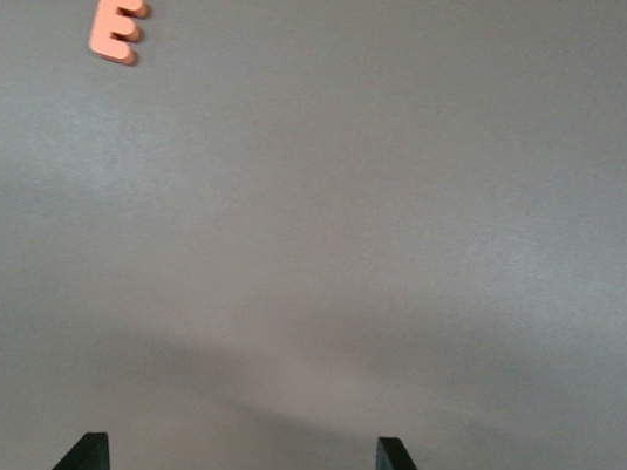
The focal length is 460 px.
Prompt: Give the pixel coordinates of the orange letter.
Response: (117,31)

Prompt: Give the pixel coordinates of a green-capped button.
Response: not found

